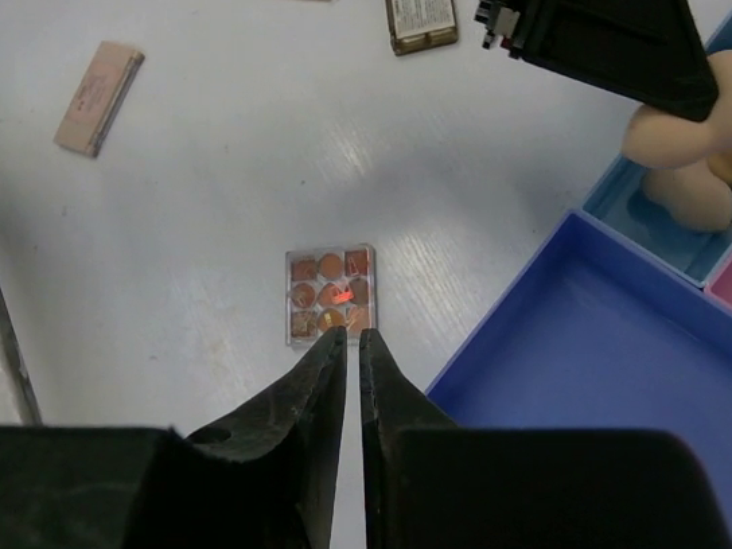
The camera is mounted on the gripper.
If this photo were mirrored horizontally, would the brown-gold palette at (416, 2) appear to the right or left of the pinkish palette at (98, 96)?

left

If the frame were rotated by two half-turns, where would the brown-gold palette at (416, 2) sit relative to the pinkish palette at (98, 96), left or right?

right

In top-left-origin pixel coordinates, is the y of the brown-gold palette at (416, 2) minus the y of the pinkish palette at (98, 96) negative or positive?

negative

